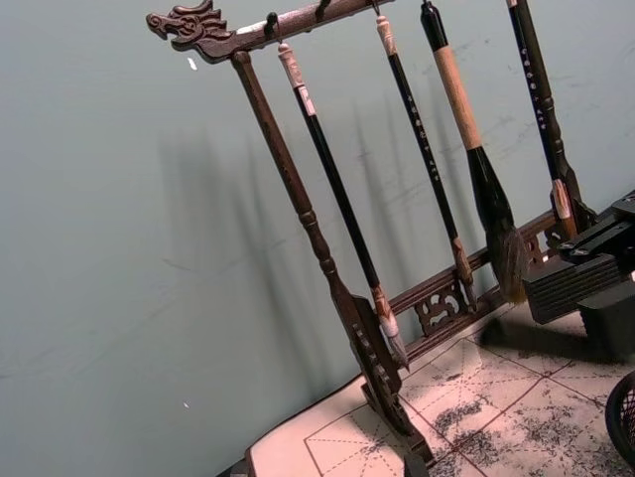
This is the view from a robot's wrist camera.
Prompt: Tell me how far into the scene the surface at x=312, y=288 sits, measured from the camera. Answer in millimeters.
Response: I'd say 386 millimeters.

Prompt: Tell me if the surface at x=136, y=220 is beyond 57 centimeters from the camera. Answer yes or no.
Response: no

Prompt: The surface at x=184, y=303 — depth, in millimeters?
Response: I'd estimate 371 millimeters.

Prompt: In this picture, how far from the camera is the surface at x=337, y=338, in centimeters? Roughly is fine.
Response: Around 38 centimeters.

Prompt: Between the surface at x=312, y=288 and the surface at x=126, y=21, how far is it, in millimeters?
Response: About 272 millimeters, straight-line.

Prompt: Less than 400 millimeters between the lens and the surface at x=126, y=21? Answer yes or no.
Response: yes

